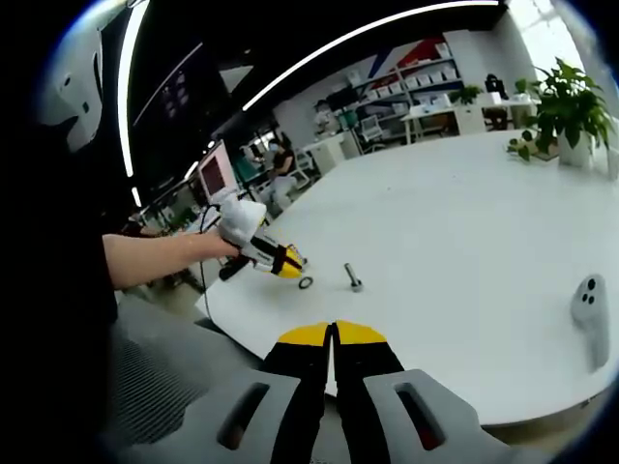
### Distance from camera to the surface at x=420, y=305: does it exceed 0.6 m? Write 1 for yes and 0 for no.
0

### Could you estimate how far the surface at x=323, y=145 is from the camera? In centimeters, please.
342.7 cm.

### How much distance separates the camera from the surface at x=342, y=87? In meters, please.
4.625 m.

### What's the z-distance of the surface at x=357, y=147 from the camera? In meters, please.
3.988 m.

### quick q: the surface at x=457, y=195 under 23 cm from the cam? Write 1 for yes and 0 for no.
0

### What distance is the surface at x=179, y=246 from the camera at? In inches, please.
11.9 in.

